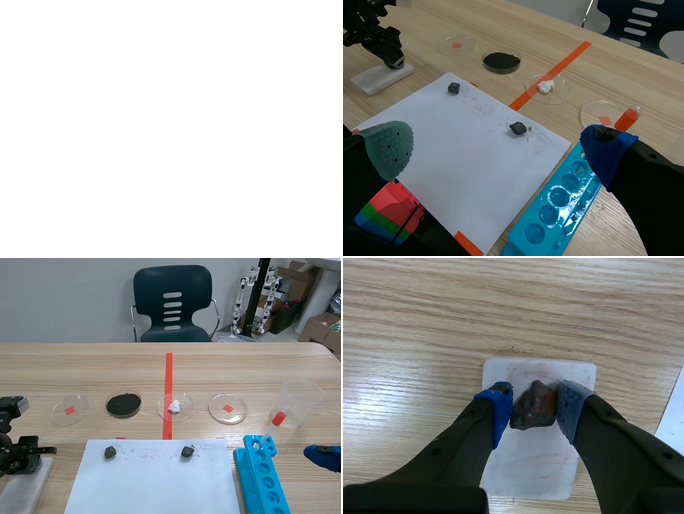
In this image, the depth of point [640, 466] is roughly 7 cm.
In this image, the depth of the white plate at [531, 471] is roughly 14 cm.
In this image, the depth of point [543, 388] is roughly 13 cm.
In this image, the depth of point [520, 407] is roughly 13 cm.
In this image, the depth of point [440, 445] is roughly 8 cm.
In this image, the depth of point [404, 403] is roughly 14 cm.
